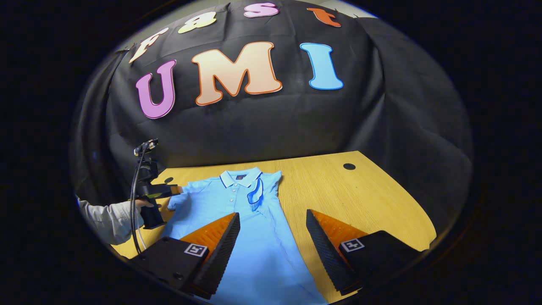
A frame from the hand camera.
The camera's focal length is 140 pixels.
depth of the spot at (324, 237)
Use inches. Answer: Estimated at 3.3 inches.
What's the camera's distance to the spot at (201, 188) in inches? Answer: Its depth is about 17.9 inches.
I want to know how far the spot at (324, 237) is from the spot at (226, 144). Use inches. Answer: approx 22.2 inches
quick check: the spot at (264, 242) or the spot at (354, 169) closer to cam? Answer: Looks like the spot at (264, 242).
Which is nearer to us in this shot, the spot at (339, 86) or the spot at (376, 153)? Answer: It's the spot at (339, 86).
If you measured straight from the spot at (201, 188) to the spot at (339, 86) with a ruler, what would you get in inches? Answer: It comes to 29.7 inches.
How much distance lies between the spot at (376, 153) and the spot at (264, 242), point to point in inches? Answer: It comes to 33.1 inches.
